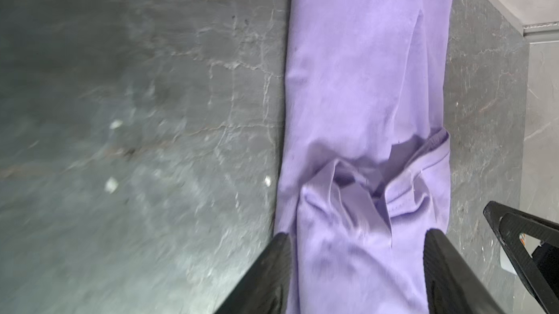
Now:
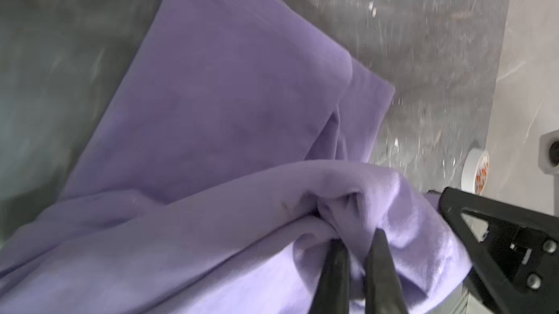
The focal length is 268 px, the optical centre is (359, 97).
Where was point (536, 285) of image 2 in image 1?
moved
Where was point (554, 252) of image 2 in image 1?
moved
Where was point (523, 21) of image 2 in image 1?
[544, 83]
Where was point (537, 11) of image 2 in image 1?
[557, 74]
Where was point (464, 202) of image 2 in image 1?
moved
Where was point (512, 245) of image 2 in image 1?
moved
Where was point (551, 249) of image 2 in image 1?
moved
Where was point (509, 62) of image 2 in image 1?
[534, 123]
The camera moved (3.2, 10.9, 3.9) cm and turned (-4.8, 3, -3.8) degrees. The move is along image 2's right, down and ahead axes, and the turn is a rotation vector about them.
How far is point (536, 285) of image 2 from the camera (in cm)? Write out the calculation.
Match in image 1: it moved, so can't triangulate
Depth ≈ 14.4 cm
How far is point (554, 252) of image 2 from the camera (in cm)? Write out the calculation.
Match in image 1: it moved, so can't triangulate
Depth ≈ 14.8 cm
